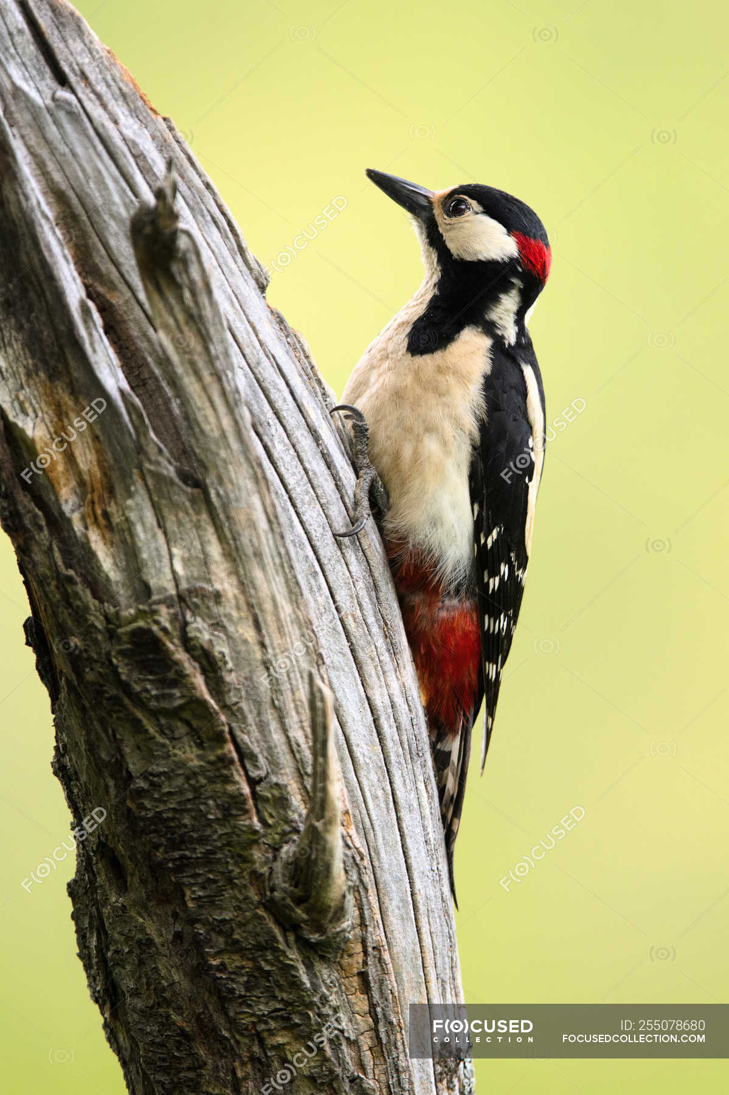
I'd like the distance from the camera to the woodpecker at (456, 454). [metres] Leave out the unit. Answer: 0.372
